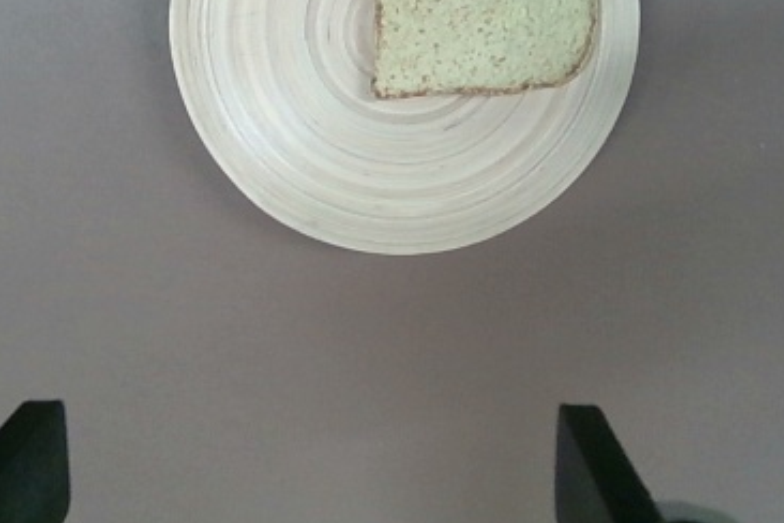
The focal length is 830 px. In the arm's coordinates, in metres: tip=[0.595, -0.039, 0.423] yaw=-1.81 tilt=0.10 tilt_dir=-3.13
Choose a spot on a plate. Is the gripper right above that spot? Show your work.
Plate: at (360, 172)
Where the gripper would land: (334, 122)
Offset right in the picture ≈ 0.017 m
Offset up in the picture ≈ -0.034 m
Picture right, in the arm's axes = (cos(yaw), sin(yaw)) = (cos(-1.81), sin(-1.81)) = (-0.237, -0.972)
Picture up, in the arm's axes = (-sin(yaw), cos(yaw)) = (0.972, -0.237)
Move = offset right · picture right + offset up · picture up = 0.017 · (-0.237, -0.972) + (-0.034) · (0.972, -0.237) = (-0.037, -0.008) m
Target = tip + move = (0.595, -0.039) + (-0.037, -0.008) = (0.558, -0.047) m
Length of the move = √((-0.037)² + (-0.008)²) = 0.038 m
Lined up (within 0.02 m)? 0.038 ≥ 0.02, so no
